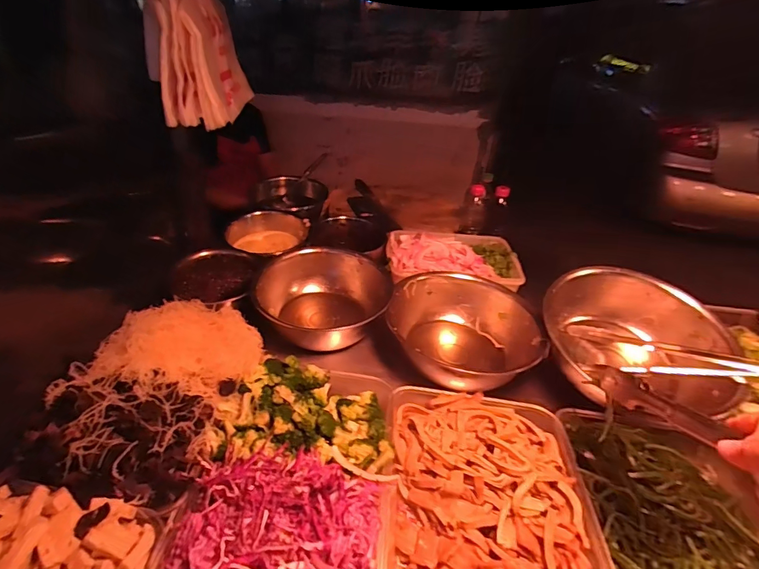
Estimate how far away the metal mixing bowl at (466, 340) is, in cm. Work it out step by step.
Endpoints: (391, 332), (542, 333)
Actual span ≈ 30.1 cm
Apparent span = √((542 − 391)² + (333 − 332)²) = 151 px
Focal length ≈ 420 px
Distance from the camera = focal length × actual span ÷ apparent span = 420 × 30.1 ÷ 151 = 83.7 cm
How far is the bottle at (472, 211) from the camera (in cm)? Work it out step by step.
Endpoints: (481, 182), (469, 233)
Actual span ≈ 14.3 cm
Apparent span = √((481 − 469)² + (233 − 182)²) = 52 px
Distance from the camera = focal length × actual span ÷ apparent span = 420 × 14.3 ÷ 52 = 115.5 cm
